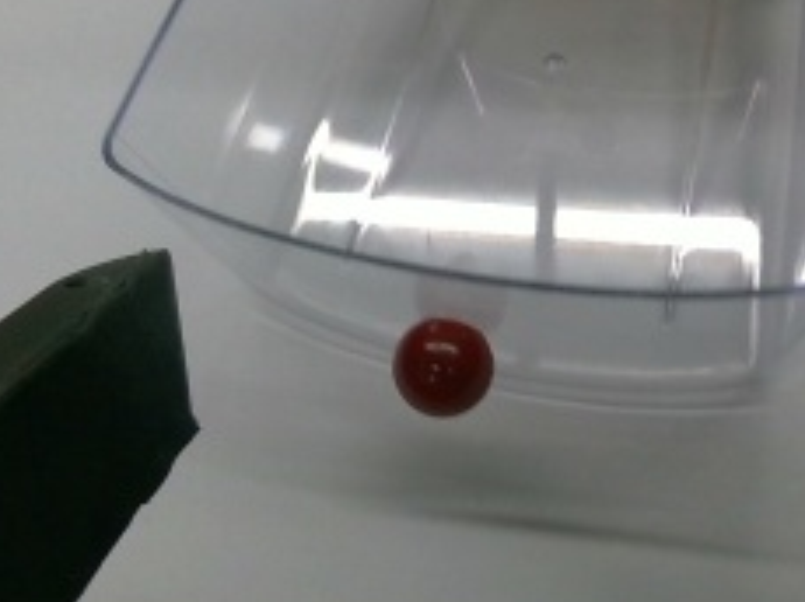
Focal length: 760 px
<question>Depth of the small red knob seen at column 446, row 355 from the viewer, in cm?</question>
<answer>about 12.6 cm</answer>
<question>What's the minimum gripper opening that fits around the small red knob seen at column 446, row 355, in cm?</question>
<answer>about 1.6 cm</answer>
